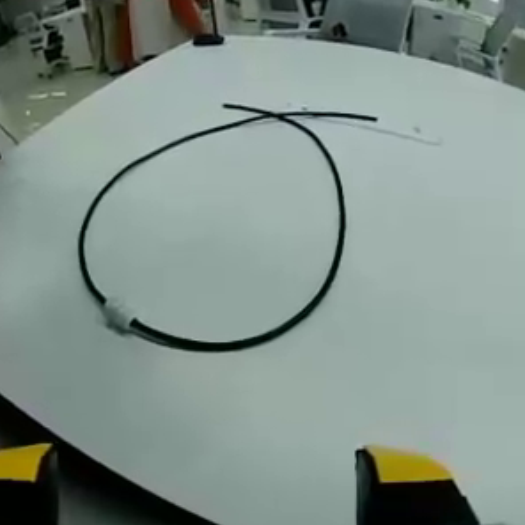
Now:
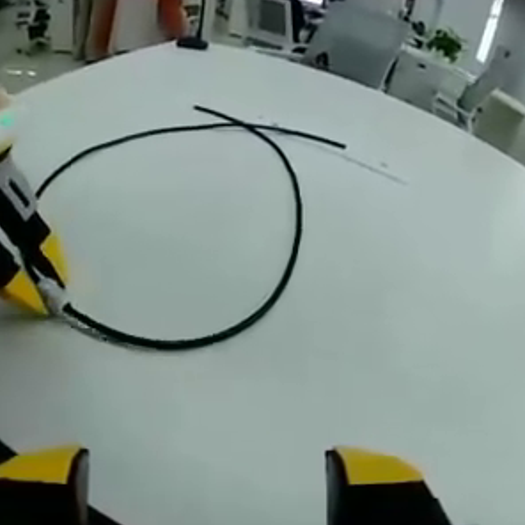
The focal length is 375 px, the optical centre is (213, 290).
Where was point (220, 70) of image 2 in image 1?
[242, 62]
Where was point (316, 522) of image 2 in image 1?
hidden
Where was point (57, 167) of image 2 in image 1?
[100, 189]
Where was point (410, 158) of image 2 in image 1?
[443, 118]
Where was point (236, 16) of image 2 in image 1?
[247, 1]
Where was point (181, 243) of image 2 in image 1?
[232, 244]
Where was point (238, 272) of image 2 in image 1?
[290, 263]
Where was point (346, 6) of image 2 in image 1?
out of view
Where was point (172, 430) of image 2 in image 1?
[244, 423]
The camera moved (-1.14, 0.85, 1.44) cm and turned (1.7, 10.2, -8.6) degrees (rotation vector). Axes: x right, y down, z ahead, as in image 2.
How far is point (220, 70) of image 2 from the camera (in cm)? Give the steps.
Match in image 1: (242, 62)
Lens distortion: too large to triangulate
Estimated depth ≈ 81.8 cm
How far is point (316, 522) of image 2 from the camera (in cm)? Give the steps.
Match in image 1: hidden, so can't triangulate
Estimated depth ≈ 20.3 cm
